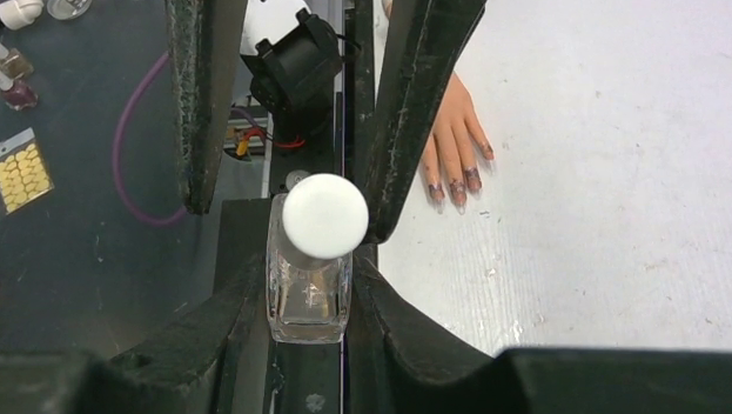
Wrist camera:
Input: Let me know the depth of pixel (423, 265).
1. 20.2 inches
2. 5.9 inches
3. 10.9 inches
4. 37.2 inches
Output: 1
Input: What distance is pixel (653, 1) from the camera at?
1. 24.8 inches
2. 49.0 inches
Output: 1
Input: Is pixel (613, 326) located more distant from the camera compared to pixel (451, 13)?
1. No
2. Yes
Output: 2
Input: Would pixel (645, 240) be more than 9.4 inches from the camera in this shot?
1. Yes
2. No
Output: 1
Input: Estimate the distance that separates pixel (613, 326) and pixel (645, 240).
1. 2.2 inches
2. 0.8 inches
3. 1.3 inches
4. 3.6 inches
Output: 4
Input: What's the distance to pixel (589, 251) from the camera position?
1. 6.7 inches
2. 11.5 inches
3. 20.0 inches
4. 34.6 inches
Output: 3
Input: what's the real distance pixel (423, 265) to pixel (589, 251)
1. 6.2 inches
2. 10.7 inches
Output: 1
